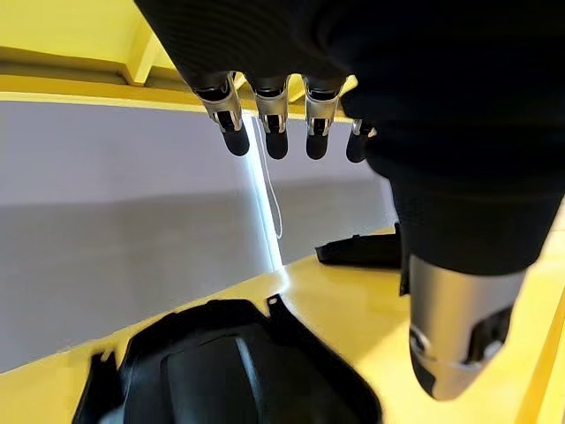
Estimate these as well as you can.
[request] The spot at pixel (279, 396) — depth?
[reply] Around 11.0 cm
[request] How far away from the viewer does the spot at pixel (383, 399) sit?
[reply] Around 13.0 cm
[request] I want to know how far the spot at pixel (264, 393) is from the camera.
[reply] Around 11.1 cm
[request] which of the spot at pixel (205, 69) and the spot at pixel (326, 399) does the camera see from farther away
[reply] The spot at pixel (326, 399)
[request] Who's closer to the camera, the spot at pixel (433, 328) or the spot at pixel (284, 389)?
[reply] The spot at pixel (433, 328)
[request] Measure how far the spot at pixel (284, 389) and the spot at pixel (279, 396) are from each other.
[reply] Around 0.4 cm
